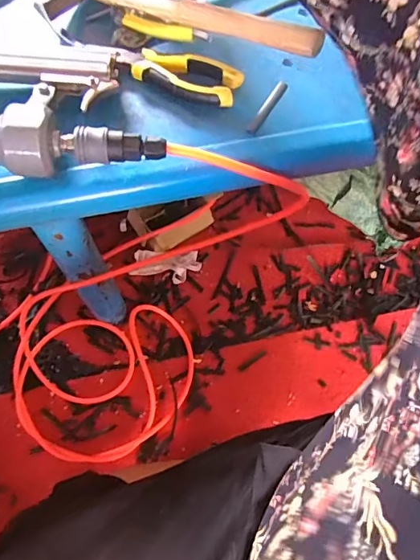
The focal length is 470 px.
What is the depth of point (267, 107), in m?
0.431
